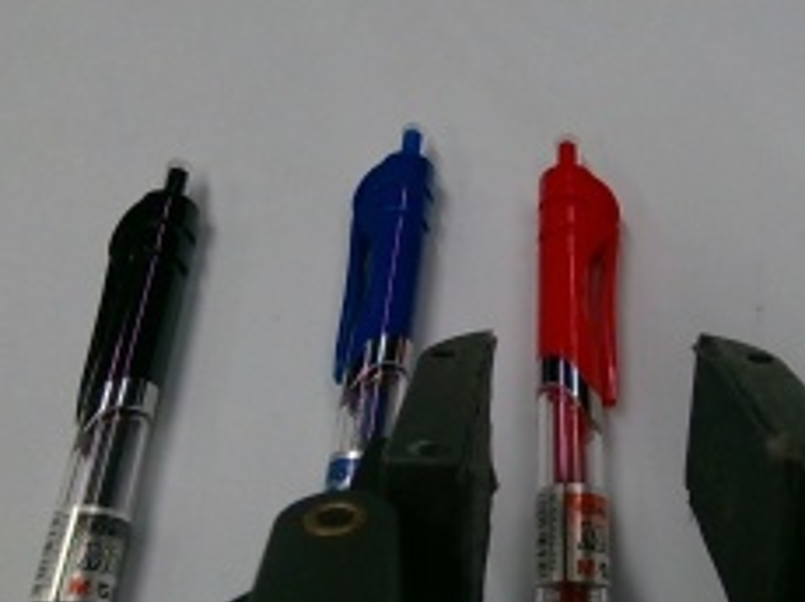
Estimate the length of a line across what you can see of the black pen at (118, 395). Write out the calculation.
Actual size ≈ 1.4 cm
Edges: (81, 387), (156, 404)
Apparent size = √((156 − 81)² + (404 − 387)²) = 77 px
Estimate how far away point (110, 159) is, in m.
0.175
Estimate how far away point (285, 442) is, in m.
0.138
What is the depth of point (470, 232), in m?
0.159
